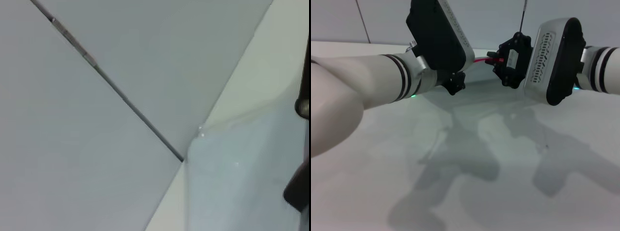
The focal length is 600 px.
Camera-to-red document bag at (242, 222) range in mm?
421 millimetres
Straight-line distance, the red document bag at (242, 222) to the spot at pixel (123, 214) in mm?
90 millimetres
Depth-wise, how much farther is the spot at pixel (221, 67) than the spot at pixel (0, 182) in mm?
137 millimetres
